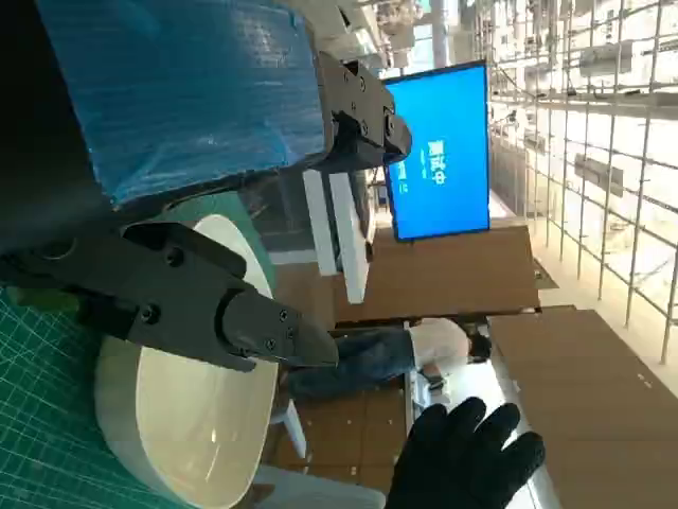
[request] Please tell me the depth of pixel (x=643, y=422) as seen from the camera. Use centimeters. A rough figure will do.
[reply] about 214 cm
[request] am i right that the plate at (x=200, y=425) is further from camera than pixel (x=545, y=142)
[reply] no
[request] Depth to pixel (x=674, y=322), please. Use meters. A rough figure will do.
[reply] about 2.98 m
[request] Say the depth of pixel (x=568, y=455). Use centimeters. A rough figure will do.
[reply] about 202 cm
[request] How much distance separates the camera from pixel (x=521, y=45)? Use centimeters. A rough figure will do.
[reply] about 440 cm
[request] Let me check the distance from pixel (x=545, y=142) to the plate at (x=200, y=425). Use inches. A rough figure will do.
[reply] about 190 in
